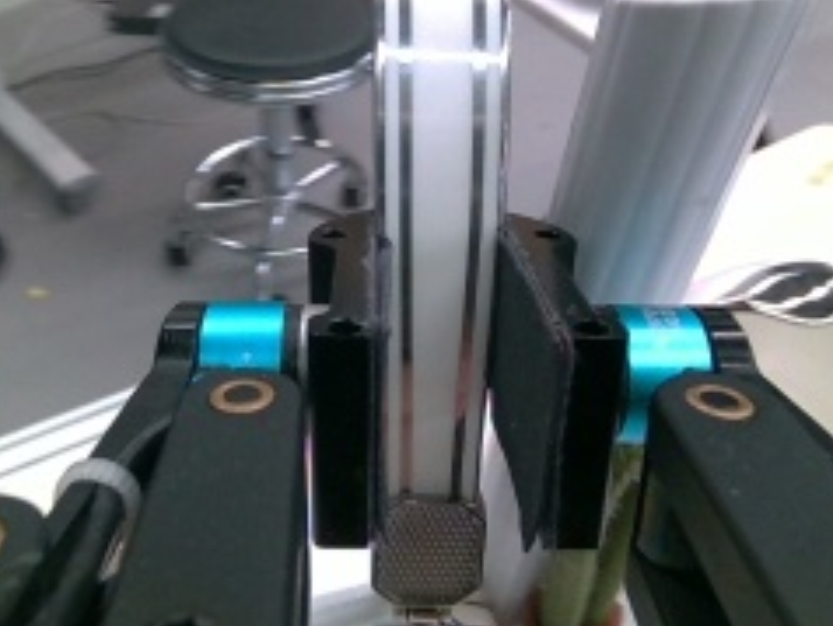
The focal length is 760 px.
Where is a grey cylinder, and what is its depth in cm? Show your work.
Position in the image: (673, 120)
Edge pixels: (585, 83), (748, 155)
Span in the image = √((748 - 585)² + (155 - 83)²) = 178 px
True span ≈ 2.0 cm
Depth = focal length × true span / span in the image = 760 × 2.0 / 178 = 8.5 cm
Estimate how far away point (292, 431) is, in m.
0.065
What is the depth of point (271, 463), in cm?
6.1
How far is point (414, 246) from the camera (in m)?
0.083
